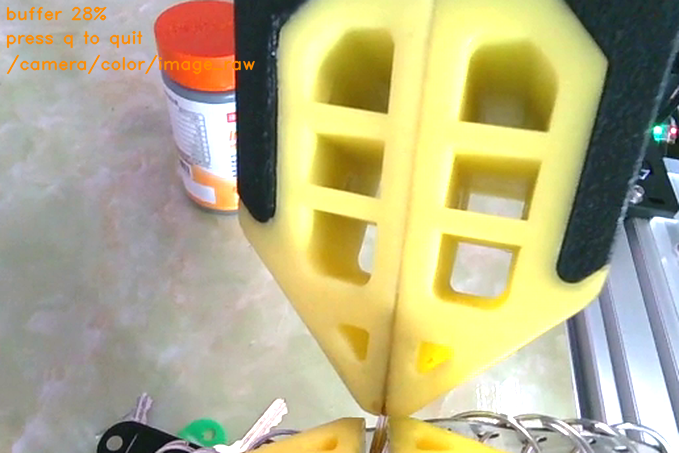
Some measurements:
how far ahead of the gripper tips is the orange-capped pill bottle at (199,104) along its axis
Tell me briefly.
18.2 cm more.
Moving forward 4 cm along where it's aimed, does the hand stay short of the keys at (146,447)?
yes
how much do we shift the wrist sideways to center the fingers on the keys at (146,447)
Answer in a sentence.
I'd say 9.7 cm left.
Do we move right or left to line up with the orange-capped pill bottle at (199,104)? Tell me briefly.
Looks like left.
